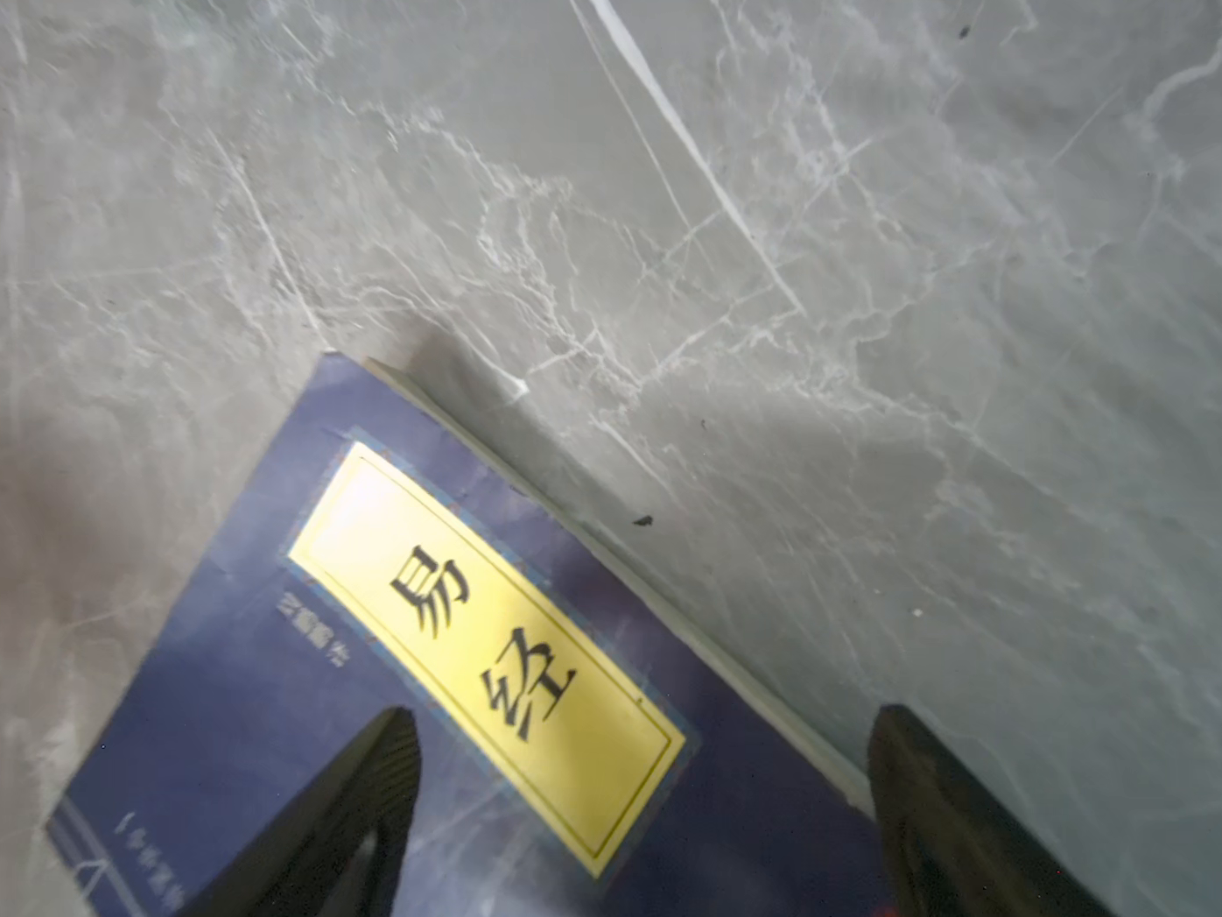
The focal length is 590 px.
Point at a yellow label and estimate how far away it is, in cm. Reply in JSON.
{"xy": [565, 724], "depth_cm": 11.6}
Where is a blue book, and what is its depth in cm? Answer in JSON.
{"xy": [635, 800], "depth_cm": 10.9}
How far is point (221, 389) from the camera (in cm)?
17.0
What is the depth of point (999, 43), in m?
0.14
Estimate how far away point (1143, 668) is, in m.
0.11
